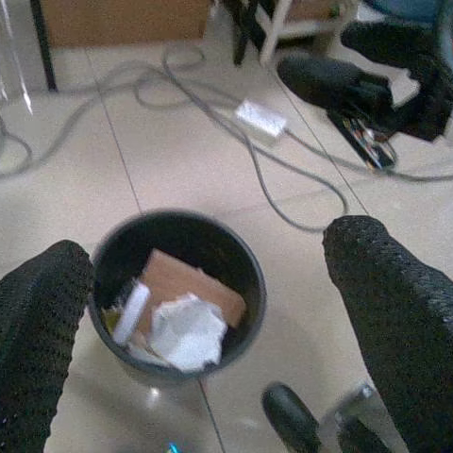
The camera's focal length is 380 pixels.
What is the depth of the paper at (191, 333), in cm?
57.3
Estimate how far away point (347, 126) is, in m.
1.078
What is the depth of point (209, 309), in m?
0.594
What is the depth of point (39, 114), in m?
0.980
